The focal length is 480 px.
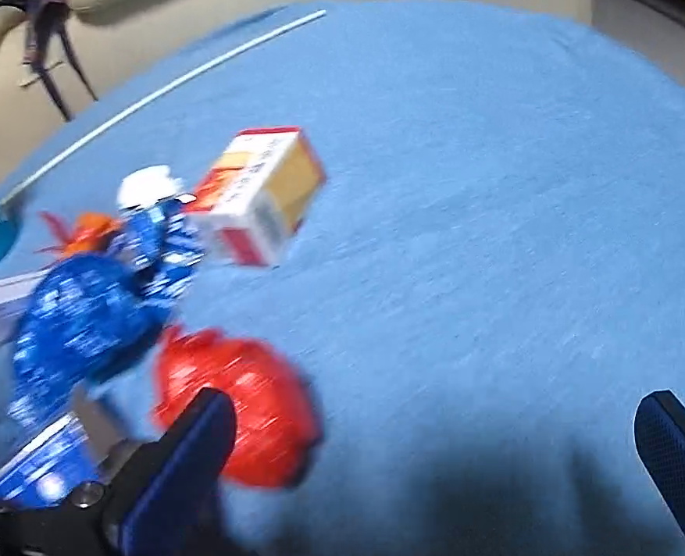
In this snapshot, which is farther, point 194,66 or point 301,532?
point 194,66

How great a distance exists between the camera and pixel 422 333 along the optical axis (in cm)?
21.9

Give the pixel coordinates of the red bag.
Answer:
(244,420)

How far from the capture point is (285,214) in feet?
0.914

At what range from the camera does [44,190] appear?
1.587ft

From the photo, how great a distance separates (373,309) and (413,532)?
11.1 cm

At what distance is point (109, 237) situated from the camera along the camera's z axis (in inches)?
13.30

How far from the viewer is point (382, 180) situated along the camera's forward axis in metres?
0.303

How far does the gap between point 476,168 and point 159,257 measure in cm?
20.9

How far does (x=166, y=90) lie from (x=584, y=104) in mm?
489

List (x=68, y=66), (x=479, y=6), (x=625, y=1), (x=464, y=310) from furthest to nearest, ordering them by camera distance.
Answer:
(x=625, y=1) > (x=68, y=66) > (x=479, y=6) > (x=464, y=310)

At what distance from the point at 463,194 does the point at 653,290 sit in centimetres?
12.5

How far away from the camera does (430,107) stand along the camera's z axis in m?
0.351

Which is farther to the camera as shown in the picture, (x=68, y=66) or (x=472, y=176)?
(x=68, y=66)

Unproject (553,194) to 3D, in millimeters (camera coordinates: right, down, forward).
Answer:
(120, -48, 252)

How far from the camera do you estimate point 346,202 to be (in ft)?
0.975

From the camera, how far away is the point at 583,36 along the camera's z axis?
38.2 cm

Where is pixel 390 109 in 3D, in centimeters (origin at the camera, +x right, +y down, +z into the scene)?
(3.5, -13.4, 36.5)
